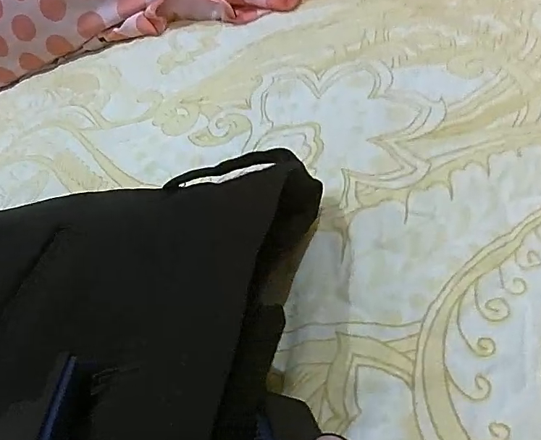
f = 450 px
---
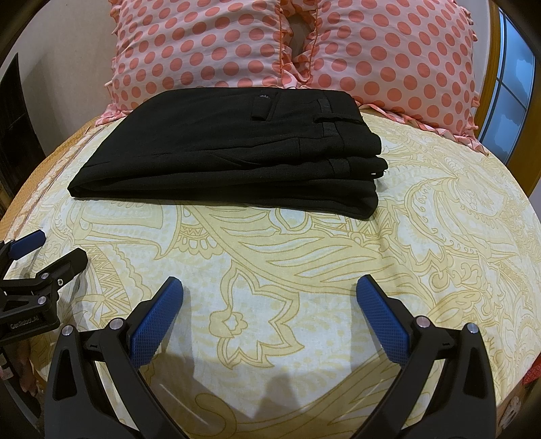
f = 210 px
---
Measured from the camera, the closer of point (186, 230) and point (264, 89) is point (186, 230).
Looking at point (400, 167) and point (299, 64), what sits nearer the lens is point (400, 167).
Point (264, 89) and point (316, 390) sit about 13.1 inches from each other.
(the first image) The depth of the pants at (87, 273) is 5.8 inches.
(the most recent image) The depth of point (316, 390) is 2.9 inches.
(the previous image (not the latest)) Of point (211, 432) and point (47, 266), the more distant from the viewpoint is point (47, 266).
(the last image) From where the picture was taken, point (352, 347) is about 3.4 inches away.
